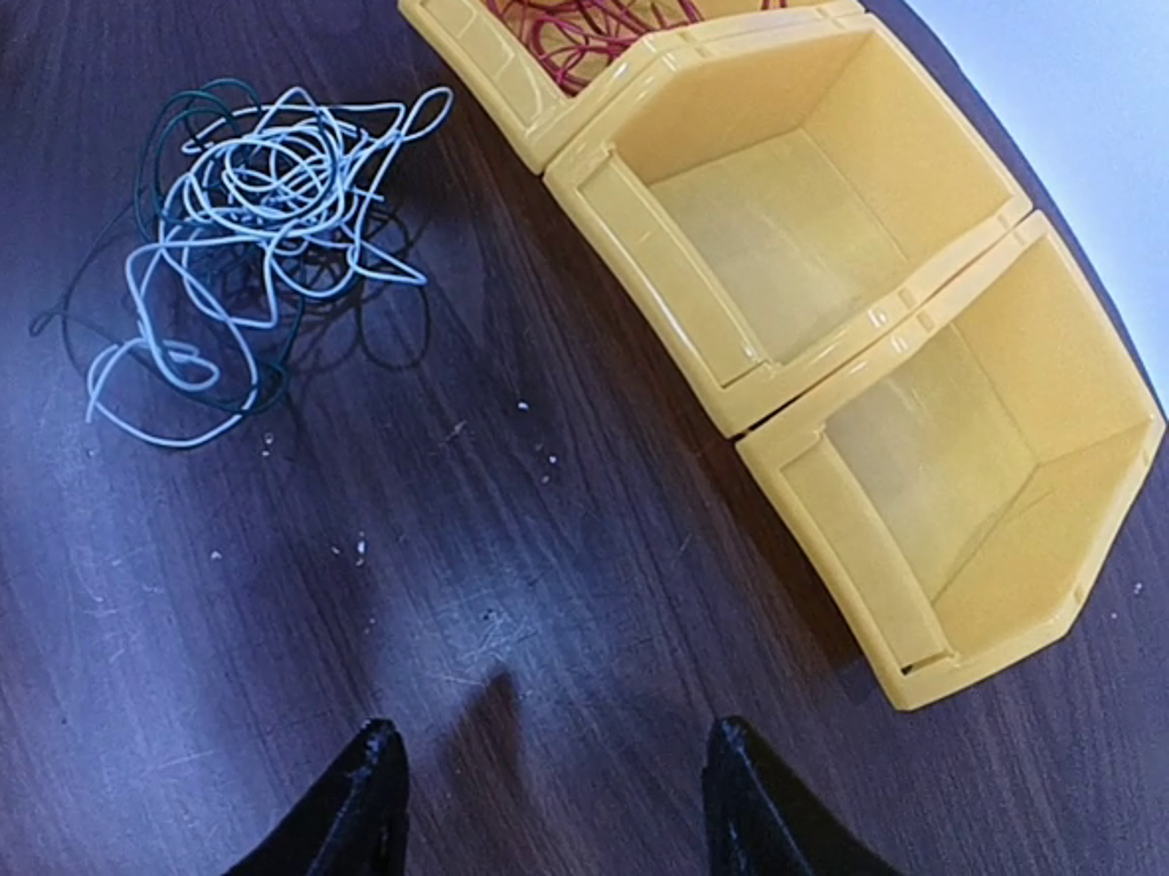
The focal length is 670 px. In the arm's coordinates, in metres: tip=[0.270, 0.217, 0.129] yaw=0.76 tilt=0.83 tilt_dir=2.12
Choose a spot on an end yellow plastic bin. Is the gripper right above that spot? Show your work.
End yellow plastic bin: at (956, 479)
Where the gripper would land: (475, 706)
Offset right in the image ≈ 0.214 m
Offset up in the image ≈ 0.080 m
Image right, in the arm's axes = (cos(yaw), sin(yaw)) = (cos(0.76), sin(0.76)) = (0.725, 0.689)
Image up, in the arm's axes = (-sin(yaw), cos(yaw)) = (-0.689, 0.725)
Move = offset right · image right + offset up · image up = 0.214 · (0.725, 0.689) + 0.080 · (-0.689, 0.725) = (0.100, 0.205) m
New position = tip + move = (0.270, 0.217) + (0.100, 0.205) = (0.370, 0.422) m
Length of the move = √(0.100² + 0.205²) = 0.228 m
Lined up (within 0.02 m)? 0.228 ≥ 0.02, so no
